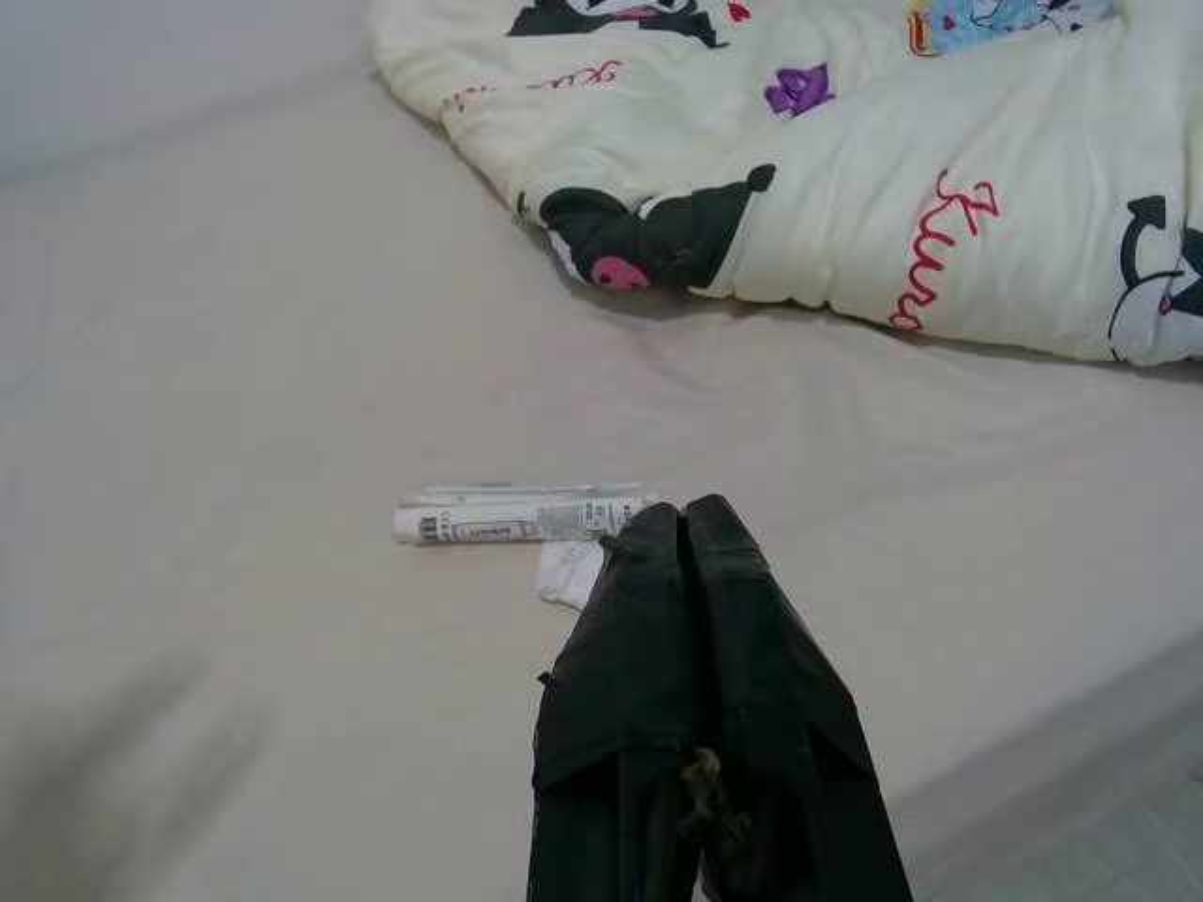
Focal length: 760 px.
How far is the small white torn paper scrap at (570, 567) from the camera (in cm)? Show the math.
Actual size ≈ 3.3 cm
Endpoints: (563, 604), (575, 542)
Apparent size = sqrt((575 - 563)^2 + (604 - 542)^2) = 63 px
Distance from the camera = focal length * actual size / apparent size = 760 * 3.3 / 63 = 39.8 cm
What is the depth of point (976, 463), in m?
0.392
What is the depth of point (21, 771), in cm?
35.8
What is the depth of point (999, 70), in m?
0.462
